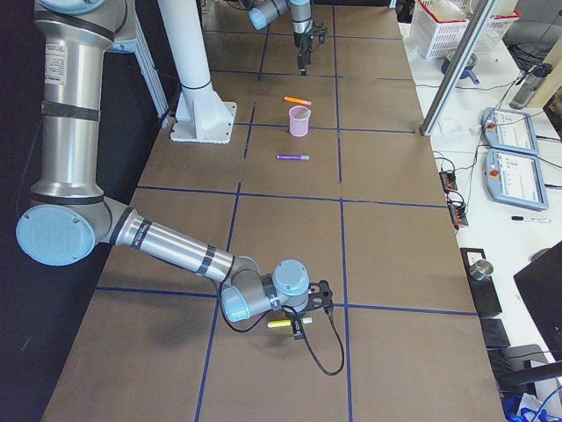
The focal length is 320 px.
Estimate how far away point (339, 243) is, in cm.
113.4
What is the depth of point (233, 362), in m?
0.915
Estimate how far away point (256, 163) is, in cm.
134.6
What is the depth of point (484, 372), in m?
0.900
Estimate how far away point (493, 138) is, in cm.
154.5
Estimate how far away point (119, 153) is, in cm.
130.4
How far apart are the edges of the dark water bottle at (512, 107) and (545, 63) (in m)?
0.236
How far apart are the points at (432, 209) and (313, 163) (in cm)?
49.1
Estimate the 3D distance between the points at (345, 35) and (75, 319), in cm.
196.3
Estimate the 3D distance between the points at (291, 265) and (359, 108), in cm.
109.3
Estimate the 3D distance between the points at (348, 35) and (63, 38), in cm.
177.1
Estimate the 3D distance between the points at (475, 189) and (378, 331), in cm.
83.0
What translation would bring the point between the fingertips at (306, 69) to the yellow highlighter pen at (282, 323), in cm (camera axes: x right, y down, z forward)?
-11.1, 94.8, -45.8
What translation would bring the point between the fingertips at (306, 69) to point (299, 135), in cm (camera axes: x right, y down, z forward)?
-3.4, 28.8, 0.9
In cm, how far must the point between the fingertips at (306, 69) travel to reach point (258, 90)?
30.2
